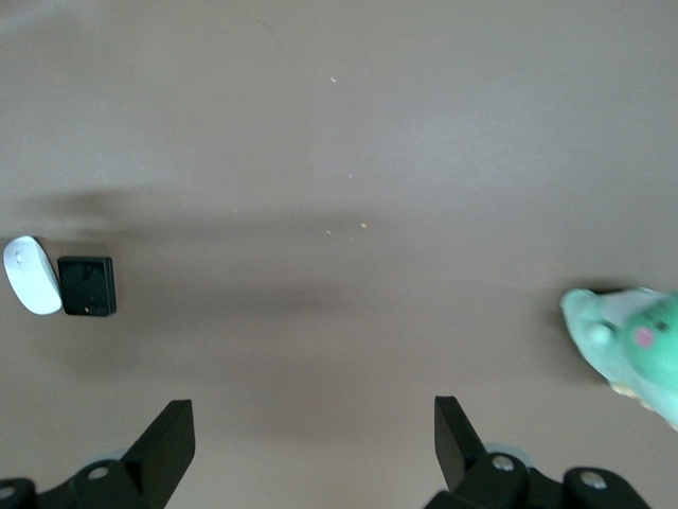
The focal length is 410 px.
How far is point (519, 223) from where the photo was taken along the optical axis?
49.0 cm

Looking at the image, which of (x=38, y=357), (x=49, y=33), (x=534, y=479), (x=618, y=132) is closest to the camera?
(x=534, y=479)

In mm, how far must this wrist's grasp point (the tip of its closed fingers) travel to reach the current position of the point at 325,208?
372

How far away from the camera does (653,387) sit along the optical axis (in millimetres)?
354

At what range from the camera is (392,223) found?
509 mm

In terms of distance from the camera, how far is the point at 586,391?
516 millimetres

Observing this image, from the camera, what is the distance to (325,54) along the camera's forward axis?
0.48 m

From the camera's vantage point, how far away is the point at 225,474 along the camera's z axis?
60.7 cm

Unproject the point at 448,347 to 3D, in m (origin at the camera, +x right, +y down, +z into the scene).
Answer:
(0.138, 0.117, 0.528)

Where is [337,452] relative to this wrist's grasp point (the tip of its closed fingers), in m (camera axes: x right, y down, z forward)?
(0.005, 0.217, 0.412)

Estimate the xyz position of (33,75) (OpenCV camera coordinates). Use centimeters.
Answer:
(-40.3, -23.6, 53.2)

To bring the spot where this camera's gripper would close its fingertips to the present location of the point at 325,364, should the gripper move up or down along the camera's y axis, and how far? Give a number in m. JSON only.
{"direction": "down", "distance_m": 0.086}

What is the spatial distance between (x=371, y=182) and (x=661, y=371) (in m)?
0.34

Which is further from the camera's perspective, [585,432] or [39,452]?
[39,452]

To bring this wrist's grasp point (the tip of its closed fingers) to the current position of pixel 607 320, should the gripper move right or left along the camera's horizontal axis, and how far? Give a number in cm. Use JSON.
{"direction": "right", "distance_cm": 28.1}

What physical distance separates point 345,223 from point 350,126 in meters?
0.12

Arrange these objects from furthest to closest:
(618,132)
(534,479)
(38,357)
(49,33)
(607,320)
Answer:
(38,357), (49,33), (618,132), (607,320), (534,479)

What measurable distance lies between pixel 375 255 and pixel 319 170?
0.416 feet

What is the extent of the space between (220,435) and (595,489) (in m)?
0.59

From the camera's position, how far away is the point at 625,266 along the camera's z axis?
0.48m

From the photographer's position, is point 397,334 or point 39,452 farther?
point 39,452

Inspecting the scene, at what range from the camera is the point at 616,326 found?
398 millimetres

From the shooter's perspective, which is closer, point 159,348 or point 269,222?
point 269,222

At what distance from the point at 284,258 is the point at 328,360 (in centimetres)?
15.0

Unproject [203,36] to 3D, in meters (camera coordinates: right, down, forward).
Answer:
(-0.168, -0.268, 0.496)

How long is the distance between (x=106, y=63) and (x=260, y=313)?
376mm

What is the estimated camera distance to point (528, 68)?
458 millimetres
